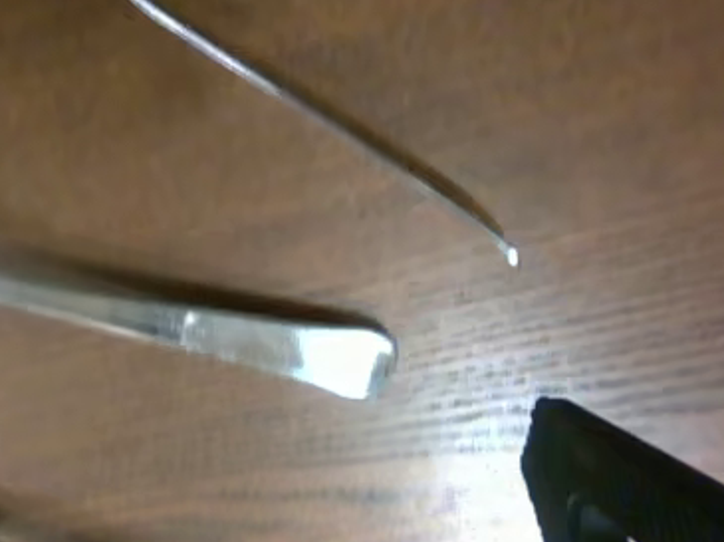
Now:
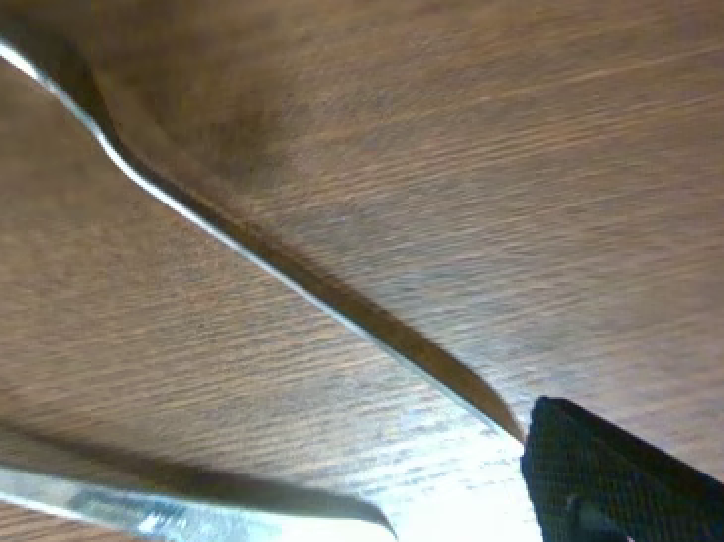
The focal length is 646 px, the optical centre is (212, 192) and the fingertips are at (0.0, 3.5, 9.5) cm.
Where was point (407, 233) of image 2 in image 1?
[401, 64]
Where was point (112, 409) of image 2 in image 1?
[136, 237]
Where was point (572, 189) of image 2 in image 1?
[555, 17]
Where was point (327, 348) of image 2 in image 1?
[329, 175]
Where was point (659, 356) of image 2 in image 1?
[639, 175]
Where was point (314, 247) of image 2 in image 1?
[316, 79]
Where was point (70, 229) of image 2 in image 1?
[89, 69]
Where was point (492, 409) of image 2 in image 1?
[485, 222]
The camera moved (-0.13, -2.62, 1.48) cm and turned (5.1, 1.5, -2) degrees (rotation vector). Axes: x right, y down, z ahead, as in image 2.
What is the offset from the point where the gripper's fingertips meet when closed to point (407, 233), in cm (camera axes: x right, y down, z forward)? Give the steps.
Match in image 1: (401, 64)
Lens distortion: small
Corrected for the turn = (401, 64) rotated by (-5.1, -1.5, 2) degrees = (384, 130)
Parallax in y = 130 - 233 = -103 px
Pixels from centre = 130 - 192 = -62 px
Depth = (focal length * move down - pixels from centre * move ahead) / parallax = (646 * (-2.62) - (-62) * 1.48) / (-103) = (-1692.52 - (-91.76)) / (-103) = -1600.76 / (-103) = 15.5 cm
Right of the camera = (x - centre x) * depth / focal length = (407 - 212) * 15.5 / 646 = 4.7 cm
Down from the camera = (y - centre y) * depth / focal length = (233 - 192) * 15.5 / 646 = 1.0 cm
From the fingertips = (right, down, depth) - fingertips = (4.7, 1.0, 15.5) - (0.0, 3.5, 9.5) = (4.7, -2.5, 6.0) cm
Is that point where the fingertips would close? no
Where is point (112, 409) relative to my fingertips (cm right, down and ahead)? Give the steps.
Match in image 1: (136, 237)
Lens distortion: small
Corrected for the turn = (136, 237) rotated by (-5.1, -1.5, 2) degrees = (115, 293)
Parallax in y = 293 - 409 = -116 px
Pixels from centre = 293 - 192 = 101 px
Depth = (focal length * move down - pixels from centre * move ahead) / parallax = (646 * (-2.62) - 101 * 1.48) / (-116) = (-1692.52 - 149.48) / (-116) = -1842 / (-116) = 15.9 cm
Right of the camera = (x - centre x) * depth / focal length = (112 - 212) * 15.9 / 646 = -2.5 cm
Down from the camera = (y - centre y) * depth / focal length = (409 - 192) * 15.9 / 646 = 5.3 cm
From the fingertips = (right, down, depth) - fingertips = (-2.5, 5.3, 15.9) - (0.0, 3.5, 9.5) = (-2.5, 1.8, 6.4) cm
Is that point where the fingertips would close? no
